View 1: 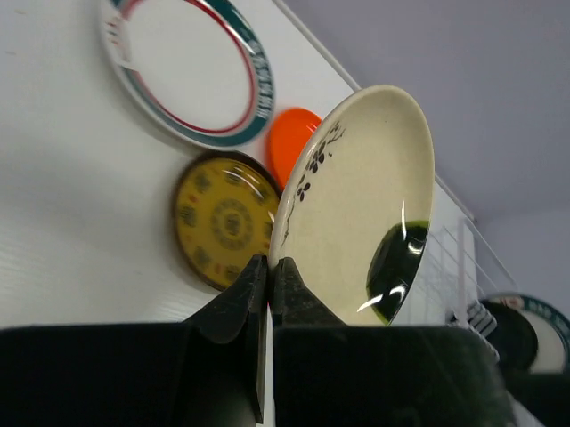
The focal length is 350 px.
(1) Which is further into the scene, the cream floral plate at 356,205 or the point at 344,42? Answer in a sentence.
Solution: When the cream floral plate at 356,205 and the point at 344,42 are compared by camera distance, the farther is the point at 344,42.
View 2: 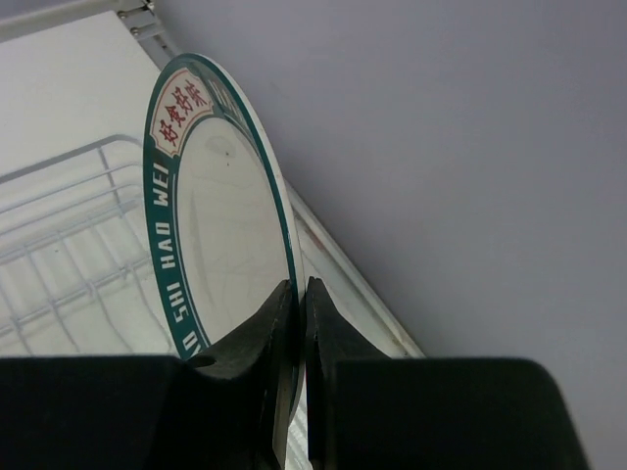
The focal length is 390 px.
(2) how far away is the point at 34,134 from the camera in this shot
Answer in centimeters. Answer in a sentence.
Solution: In this image, the depth of the point at 34,134 is roughly 41.5 cm.
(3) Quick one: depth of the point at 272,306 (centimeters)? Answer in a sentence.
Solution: The estimated depth of the point at 272,306 from the camera is 11.2 cm.
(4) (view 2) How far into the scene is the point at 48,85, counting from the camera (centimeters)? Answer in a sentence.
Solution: The point at 48,85 appears at a camera distance of 43.8 cm.
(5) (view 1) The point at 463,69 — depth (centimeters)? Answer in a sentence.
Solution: The point at 463,69 sits 59.0 cm from the camera.
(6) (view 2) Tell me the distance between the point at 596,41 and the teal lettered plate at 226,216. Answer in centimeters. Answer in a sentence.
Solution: The direct distance between the point at 596,41 and the teal lettered plate at 226,216 works out to 21.6 cm.
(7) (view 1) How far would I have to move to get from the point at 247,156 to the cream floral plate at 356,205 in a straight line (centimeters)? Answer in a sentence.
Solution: The vector from the point at 247,156 to the cream floral plate at 356,205 has a length of 21.8 cm.
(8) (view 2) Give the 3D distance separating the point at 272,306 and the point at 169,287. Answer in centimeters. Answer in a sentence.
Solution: From the point at 272,306 to the point at 169,287 it is 17.2 cm.
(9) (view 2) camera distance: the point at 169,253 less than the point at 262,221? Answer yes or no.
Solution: No
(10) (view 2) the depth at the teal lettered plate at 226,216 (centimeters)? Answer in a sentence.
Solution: Relative to the camera, the teal lettered plate at 226,216 sits at a depth of 21.8 cm.
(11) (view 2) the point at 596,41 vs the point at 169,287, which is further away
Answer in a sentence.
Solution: Comparing the point at 596,41 with the point at 169,287, the object at greater depth is the point at 169,287.
